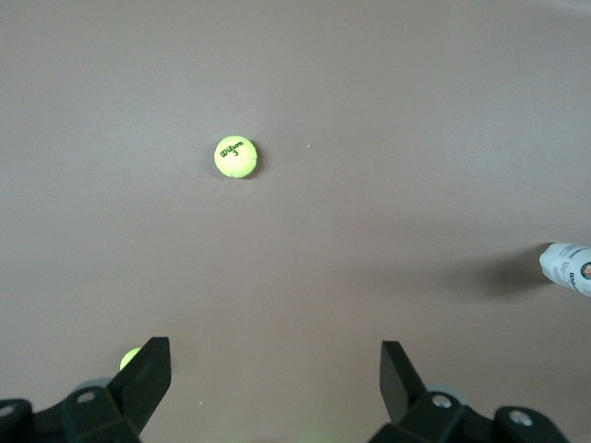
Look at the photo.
In camera coordinates, the spot at pixel [19, 420] has a depth of 0.098 m.
The 3D distance between the spot at pixel [390, 265] and the spot at pixel [513, 147] comes to 0.294 m.
The range from the camera to the spot at pixel [308, 405] is 0.684 m.
The spot at pixel [500, 33] and the spot at pixel [19, 420] are 0.740 m apart.
